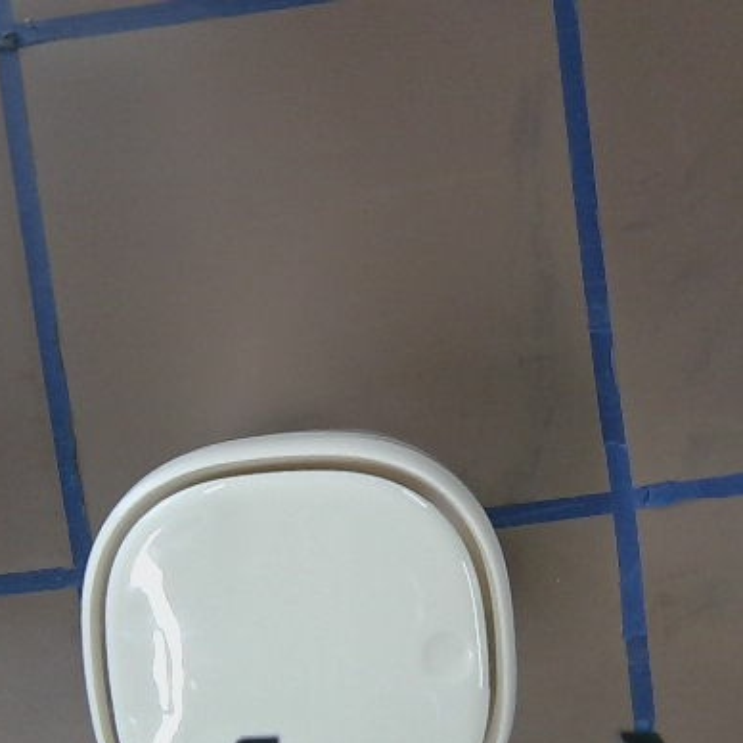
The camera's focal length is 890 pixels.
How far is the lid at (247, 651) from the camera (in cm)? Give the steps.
Actual size ≈ 13.1 cm
Edge pixels: (82, 662), (514, 635)
Size in pixels = √((514 - 82)² + (662 - 635)²) = 433 px
Depth = focal length × actual size / size in pixels = 890 × 13.1 / 433 = 26.9 cm
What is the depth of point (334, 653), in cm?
26.6
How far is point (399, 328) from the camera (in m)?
0.39
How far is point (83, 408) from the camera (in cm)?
39.4
